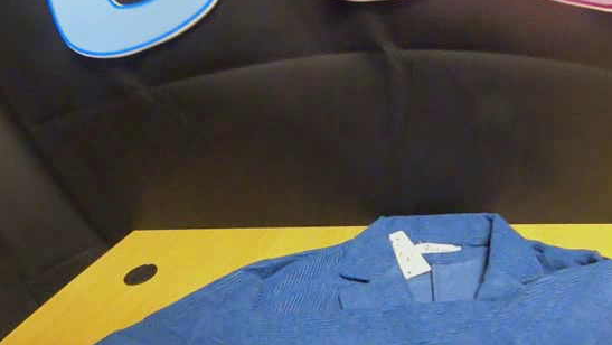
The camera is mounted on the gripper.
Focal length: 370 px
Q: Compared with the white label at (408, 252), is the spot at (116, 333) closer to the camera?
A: yes
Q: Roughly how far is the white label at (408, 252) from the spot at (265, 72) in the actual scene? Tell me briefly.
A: 0.296 metres
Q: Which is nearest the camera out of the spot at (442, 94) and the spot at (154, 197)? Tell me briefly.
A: The spot at (442, 94) is the nearer one.
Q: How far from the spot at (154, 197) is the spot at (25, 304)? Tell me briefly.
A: That's roughly 0.482 metres.
